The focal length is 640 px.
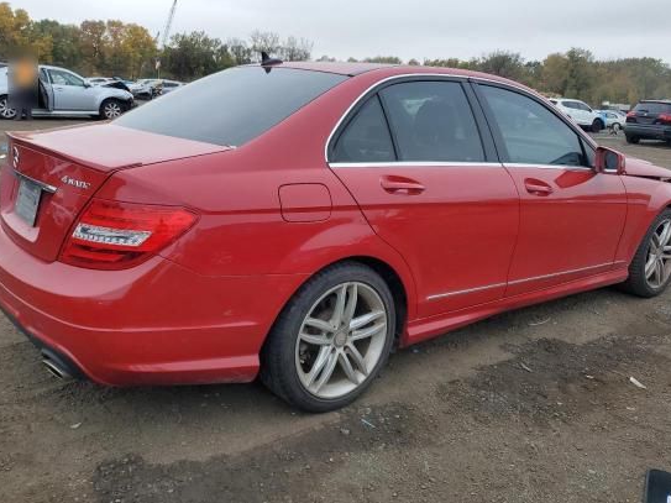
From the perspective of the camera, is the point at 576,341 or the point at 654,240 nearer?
the point at 576,341

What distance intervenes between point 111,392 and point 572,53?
234ft

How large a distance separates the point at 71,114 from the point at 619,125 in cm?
2925

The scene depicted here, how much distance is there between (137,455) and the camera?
2.60 meters

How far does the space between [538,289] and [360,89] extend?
178cm

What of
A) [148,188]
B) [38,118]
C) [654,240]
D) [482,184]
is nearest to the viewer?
[148,188]

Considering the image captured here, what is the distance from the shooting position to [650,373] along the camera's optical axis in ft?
12.2

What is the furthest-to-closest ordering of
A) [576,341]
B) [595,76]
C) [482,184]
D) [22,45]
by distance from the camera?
[595,76]
[22,45]
[576,341]
[482,184]

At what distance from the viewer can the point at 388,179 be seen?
2996 millimetres

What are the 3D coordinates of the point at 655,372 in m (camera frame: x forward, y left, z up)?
(3.72, -1.84, -0.70)

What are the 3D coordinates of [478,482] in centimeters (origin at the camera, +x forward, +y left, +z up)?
(261, -58, -93)

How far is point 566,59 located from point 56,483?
71.3 meters

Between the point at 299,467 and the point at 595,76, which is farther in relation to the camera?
the point at 595,76

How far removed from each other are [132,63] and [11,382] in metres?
79.0

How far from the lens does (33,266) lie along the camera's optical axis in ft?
8.39

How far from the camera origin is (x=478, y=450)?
9.25ft

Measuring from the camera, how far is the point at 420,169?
3.17 m

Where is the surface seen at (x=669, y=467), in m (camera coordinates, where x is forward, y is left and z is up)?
(2.80, -1.44, -0.93)

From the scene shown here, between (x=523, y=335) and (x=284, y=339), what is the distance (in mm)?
2003

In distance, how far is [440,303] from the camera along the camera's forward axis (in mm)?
3371

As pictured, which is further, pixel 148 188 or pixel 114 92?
pixel 114 92

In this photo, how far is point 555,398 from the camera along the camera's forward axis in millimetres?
3330

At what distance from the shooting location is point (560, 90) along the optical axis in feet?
220
